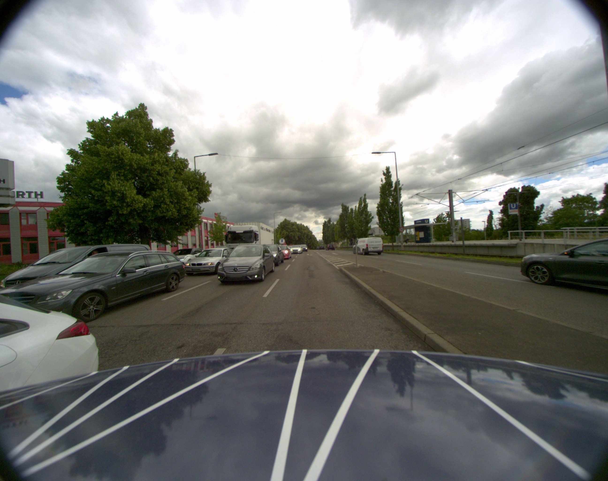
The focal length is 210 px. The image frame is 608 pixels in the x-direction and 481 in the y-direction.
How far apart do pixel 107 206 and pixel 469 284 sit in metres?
17.7

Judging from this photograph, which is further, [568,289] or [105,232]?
[105,232]

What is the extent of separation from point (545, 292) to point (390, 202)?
2057 cm

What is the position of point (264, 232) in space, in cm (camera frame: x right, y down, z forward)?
(-414, -103, 2139)

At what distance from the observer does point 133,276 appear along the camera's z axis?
573cm

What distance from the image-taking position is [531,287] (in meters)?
6.64

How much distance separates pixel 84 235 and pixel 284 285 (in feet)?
48.9

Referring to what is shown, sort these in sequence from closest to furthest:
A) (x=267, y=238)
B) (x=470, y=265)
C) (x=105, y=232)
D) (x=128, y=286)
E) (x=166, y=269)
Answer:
1. (x=128, y=286)
2. (x=166, y=269)
3. (x=470, y=265)
4. (x=105, y=232)
5. (x=267, y=238)

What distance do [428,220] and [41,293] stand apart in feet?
117

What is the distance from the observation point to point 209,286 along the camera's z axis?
8727 millimetres

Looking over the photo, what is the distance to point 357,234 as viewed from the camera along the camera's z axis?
37377mm

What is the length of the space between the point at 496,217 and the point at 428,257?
4564 centimetres

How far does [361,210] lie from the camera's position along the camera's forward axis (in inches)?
1451

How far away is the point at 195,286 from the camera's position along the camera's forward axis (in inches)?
355

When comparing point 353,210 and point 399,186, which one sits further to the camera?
point 353,210

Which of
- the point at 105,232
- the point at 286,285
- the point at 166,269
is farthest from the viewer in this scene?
the point at 105,232

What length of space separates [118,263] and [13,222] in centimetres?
3343

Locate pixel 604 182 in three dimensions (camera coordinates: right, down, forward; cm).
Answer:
(4138, -827, 2952)

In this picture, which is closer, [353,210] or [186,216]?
[186,216]

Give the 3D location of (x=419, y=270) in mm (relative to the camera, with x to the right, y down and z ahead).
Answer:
(5919, 1433, 11001)

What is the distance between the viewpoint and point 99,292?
15.8 ft

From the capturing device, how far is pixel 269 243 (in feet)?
79.4

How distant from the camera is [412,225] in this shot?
31.0 m
